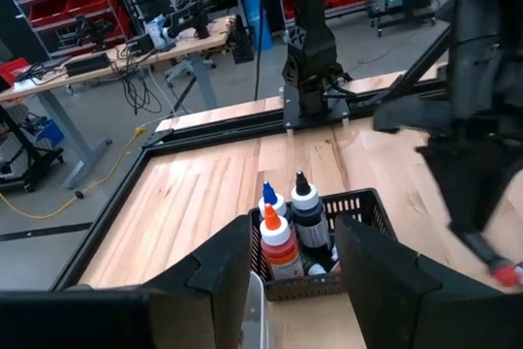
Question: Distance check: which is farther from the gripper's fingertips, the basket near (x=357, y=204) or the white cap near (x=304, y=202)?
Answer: The basket.

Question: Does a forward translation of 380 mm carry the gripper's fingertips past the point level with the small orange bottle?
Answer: Yes.

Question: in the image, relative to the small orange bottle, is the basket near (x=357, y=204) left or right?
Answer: Right.

